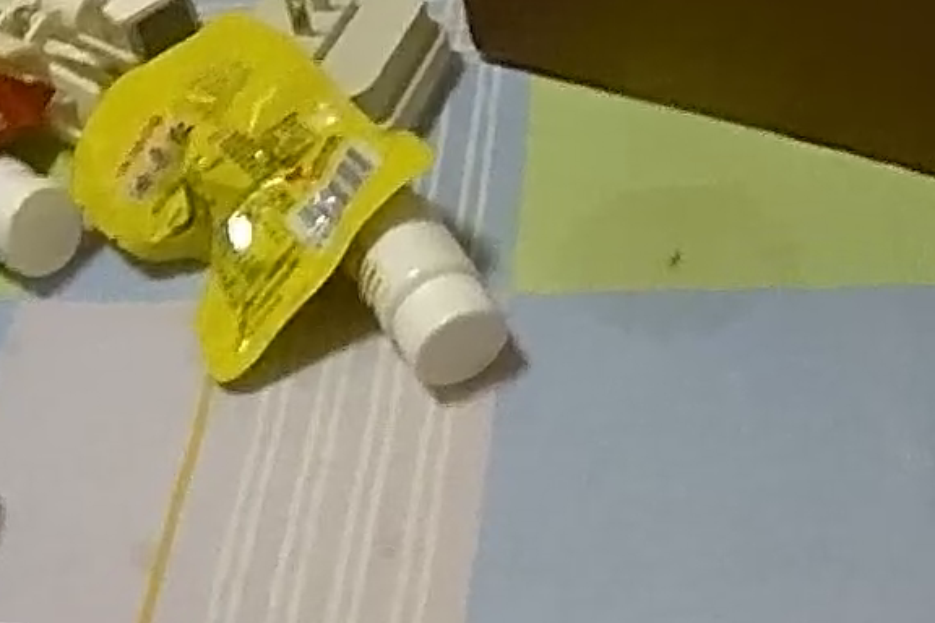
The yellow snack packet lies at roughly 0.323 m from the camera.
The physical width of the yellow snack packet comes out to 0.072 m.
